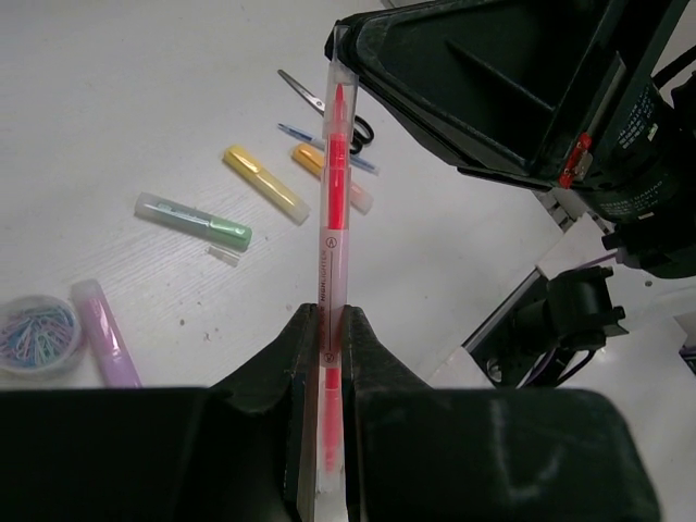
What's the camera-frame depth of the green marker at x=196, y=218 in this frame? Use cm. Approx. 44.2cm
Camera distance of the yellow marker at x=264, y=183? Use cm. Approx. 48.9cm
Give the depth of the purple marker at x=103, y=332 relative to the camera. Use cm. Approx. 36.5cm
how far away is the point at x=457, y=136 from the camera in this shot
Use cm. Approx. 14.8cm
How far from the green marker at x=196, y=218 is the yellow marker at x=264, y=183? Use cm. Approx. 9.0cm
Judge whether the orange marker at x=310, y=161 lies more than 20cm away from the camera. Yes
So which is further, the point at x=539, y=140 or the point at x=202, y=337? The point at x=202, y=337
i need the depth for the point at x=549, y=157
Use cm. Approx. 15.3cm
